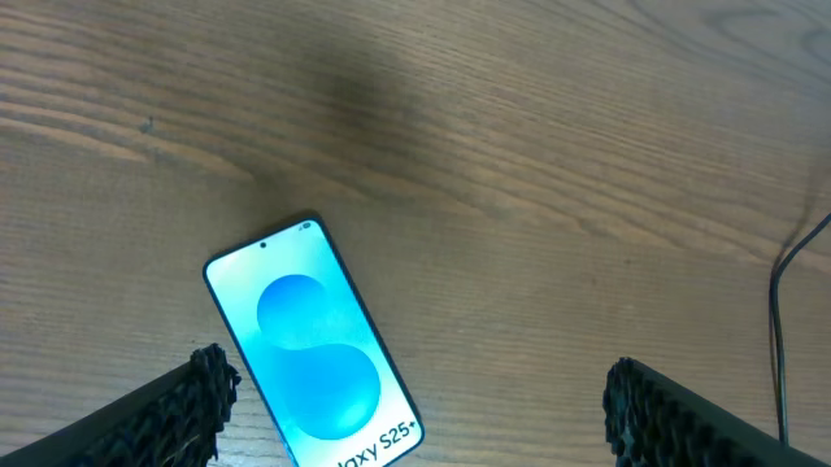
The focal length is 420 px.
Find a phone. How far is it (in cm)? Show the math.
Position in the image: (287, 297)
Edges: (255, 383), (372, 324)
Size in pixels = √((372 - 255)² + (383 - 324)²) = 131 px
Real size ≈ 7.5 cm
Depth = focal length · real size / size in pixels = 420 · 7.5 / 131 = 24.0 cm
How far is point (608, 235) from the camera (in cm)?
33.9
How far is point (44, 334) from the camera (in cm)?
22.4
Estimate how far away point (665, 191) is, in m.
0.36
